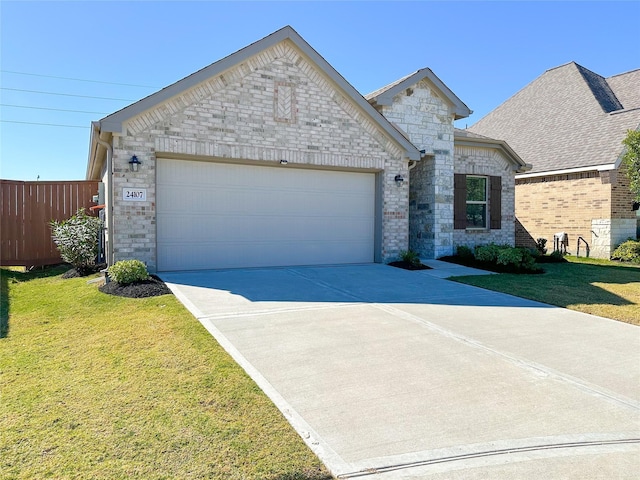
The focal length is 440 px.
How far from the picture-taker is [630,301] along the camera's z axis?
8.15 meters

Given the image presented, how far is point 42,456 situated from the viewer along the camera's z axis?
283 centimetres

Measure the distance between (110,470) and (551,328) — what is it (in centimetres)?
576

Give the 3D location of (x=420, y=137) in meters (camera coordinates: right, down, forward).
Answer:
(3.27, -3.34, 14.25)

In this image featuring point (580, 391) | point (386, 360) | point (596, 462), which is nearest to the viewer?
point (596, 462)

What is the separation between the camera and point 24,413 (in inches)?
135

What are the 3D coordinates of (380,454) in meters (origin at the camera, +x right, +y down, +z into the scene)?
(0.40, 1.43, 2.91)

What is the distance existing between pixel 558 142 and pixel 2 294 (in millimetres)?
19599

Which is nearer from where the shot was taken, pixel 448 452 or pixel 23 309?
pixel 448 452

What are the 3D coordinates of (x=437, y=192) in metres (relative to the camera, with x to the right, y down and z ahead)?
(3.85, -1.56, 14.34)

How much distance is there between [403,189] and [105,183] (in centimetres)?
807

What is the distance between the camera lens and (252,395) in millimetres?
3787

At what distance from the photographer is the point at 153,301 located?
7.27 m

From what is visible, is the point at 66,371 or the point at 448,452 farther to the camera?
the point at 66,371

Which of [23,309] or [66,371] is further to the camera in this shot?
[23,309]

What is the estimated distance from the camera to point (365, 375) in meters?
4.31

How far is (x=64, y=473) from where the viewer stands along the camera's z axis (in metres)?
2.66

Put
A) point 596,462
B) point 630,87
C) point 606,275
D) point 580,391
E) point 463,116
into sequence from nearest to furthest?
point 596,462, point 580,391, point 606,275, point 463,116, point 630,87

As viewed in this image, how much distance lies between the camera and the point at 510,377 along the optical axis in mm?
4305

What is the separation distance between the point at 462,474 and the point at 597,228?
16.6 m

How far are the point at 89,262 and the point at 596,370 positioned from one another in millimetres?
10155

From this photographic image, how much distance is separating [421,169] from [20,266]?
12.4m

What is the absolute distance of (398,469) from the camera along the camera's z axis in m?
2.75
